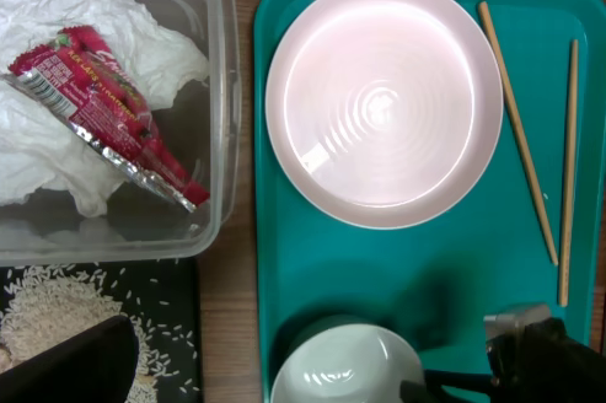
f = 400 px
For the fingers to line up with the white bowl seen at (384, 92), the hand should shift 4.3 cm right.
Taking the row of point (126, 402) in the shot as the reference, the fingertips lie above it.
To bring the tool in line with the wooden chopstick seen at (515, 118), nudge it right.
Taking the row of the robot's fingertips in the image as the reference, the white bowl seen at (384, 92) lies above it.
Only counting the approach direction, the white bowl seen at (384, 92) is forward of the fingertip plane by 24.9 cm.
